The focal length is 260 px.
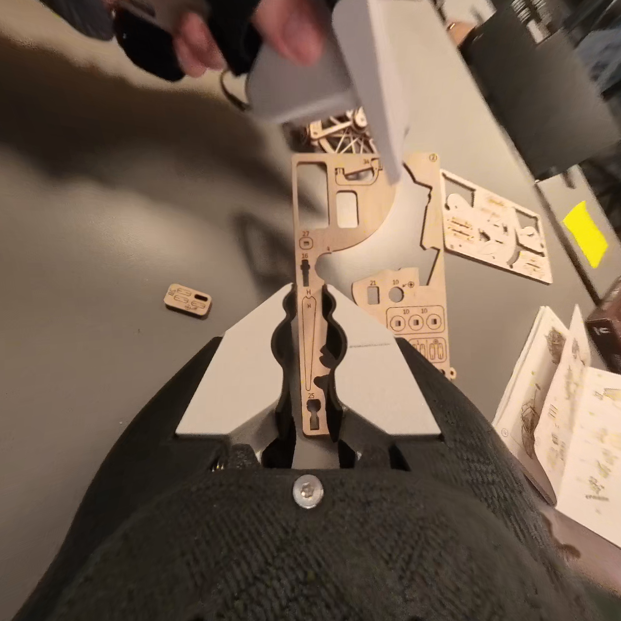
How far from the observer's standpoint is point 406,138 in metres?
0.26

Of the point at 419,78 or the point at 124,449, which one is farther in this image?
the point at 419,78

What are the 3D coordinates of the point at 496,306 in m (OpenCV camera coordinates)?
(0.180, -0.004, 0.252)

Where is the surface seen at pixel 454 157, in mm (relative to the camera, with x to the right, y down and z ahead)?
(156, -167, 283)

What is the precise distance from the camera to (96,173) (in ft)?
0.47

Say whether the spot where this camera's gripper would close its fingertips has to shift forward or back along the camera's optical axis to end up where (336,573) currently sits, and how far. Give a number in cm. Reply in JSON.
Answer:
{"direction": "back", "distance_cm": 11.3}

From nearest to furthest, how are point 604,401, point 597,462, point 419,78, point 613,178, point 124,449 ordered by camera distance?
point 124,449 → point 597,462 → point 604,401 → point 419,78 → point 613,178

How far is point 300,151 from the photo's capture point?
0.20m

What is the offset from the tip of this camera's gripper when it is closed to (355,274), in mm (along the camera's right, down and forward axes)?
(34, -13, 41)

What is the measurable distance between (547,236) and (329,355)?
35.0cm

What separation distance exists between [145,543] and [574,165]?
0.58 m

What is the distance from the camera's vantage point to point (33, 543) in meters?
0.10

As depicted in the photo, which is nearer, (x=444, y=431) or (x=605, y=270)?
(x=444, y=431)

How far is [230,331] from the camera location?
99 mm

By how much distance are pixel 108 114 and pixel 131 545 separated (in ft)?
0.68

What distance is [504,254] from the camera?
0.27 metres

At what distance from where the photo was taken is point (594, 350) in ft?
1.00

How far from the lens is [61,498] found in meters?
0.11

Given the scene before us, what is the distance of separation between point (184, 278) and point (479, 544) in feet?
0.51

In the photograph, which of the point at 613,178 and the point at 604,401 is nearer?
the point at 604,401

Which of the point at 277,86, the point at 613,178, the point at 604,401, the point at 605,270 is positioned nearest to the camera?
the point at 277,86

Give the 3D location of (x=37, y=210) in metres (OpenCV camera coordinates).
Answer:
(-0.134, -0.049, 0.128)

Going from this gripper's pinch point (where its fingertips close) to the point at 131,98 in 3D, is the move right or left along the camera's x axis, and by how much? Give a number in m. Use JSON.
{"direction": "left", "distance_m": 0.109}

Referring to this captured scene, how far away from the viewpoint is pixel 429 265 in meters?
0.23

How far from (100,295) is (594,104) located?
605 millimetres

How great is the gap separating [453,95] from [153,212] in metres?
0.37

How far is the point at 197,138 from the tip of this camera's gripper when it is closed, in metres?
0.12
